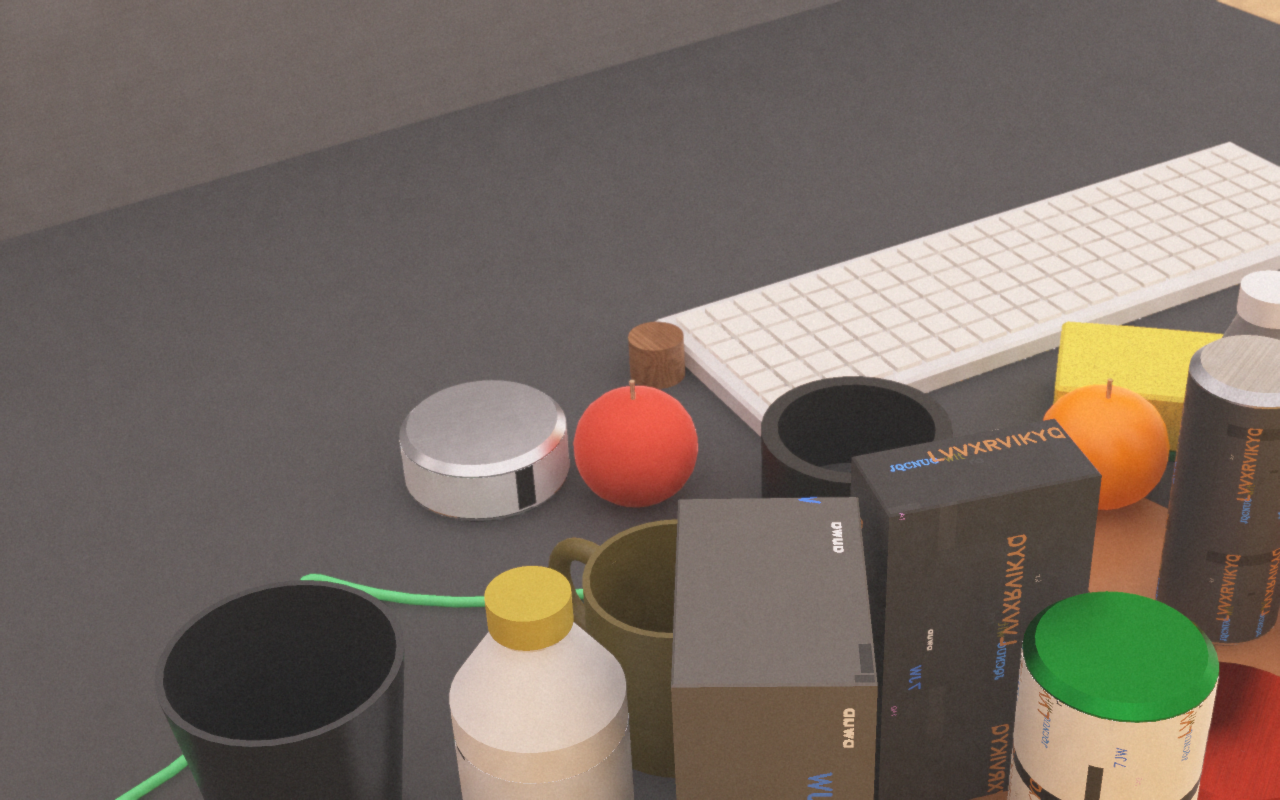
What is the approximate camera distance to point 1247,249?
105.5 cm

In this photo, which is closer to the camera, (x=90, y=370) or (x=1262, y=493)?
(x=1262, y=493)

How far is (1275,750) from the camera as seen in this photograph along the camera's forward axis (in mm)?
689

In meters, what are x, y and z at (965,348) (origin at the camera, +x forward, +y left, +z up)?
(0.981, -0.179, 0.028)

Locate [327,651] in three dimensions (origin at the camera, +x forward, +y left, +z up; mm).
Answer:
(704, 123, -99)

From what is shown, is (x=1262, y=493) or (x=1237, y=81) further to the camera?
(x=1237, y=81)

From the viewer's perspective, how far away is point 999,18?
1.42m

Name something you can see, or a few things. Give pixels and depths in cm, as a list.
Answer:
- box [772,651]: 57.5 cm
- keyboard [996,284]: 103.3 cm

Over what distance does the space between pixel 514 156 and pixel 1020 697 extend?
712mm

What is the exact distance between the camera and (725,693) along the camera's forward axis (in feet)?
1.85

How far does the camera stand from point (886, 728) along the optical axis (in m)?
0.69

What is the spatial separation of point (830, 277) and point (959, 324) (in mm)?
87

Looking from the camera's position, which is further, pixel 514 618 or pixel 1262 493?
pixel 1262 493

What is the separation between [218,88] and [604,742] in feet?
2.37

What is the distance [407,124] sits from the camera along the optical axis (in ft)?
4.26

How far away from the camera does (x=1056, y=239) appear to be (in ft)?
3.52

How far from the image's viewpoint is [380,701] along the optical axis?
638 mm

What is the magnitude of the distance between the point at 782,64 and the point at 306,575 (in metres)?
0.66
